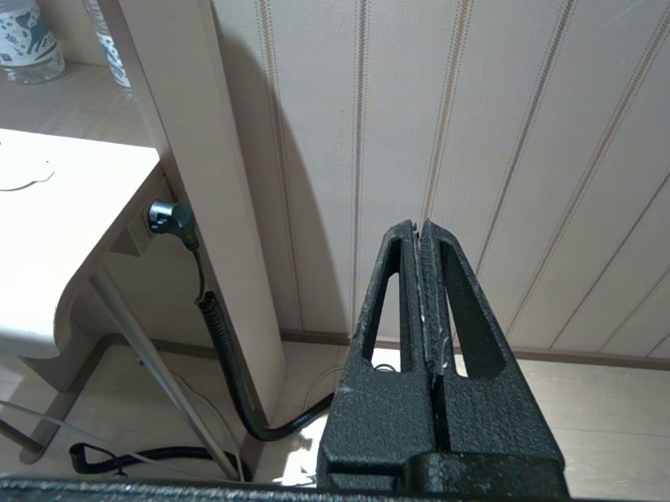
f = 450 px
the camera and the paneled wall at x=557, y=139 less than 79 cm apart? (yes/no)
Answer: yes
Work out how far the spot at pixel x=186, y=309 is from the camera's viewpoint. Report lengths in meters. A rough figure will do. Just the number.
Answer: 0.99
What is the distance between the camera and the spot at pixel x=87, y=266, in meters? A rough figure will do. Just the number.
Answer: 0.37
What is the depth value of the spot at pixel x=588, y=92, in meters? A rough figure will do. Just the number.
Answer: 0.50
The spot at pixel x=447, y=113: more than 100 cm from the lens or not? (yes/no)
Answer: no
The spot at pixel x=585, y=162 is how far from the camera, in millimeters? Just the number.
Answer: 577
